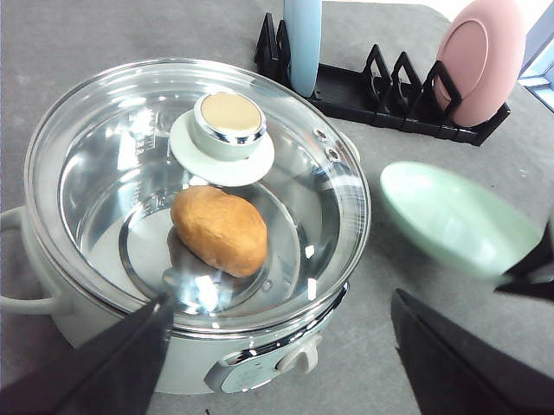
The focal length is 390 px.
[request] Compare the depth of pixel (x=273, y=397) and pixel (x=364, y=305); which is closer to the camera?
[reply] pixel (x=273, y=397)
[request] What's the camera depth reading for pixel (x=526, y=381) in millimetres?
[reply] ~76 mm
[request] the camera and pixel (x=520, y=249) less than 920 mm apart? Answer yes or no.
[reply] yes
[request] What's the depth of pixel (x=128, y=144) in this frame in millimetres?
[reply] ~334 mm
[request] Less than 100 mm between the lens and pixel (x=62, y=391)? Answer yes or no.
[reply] yes
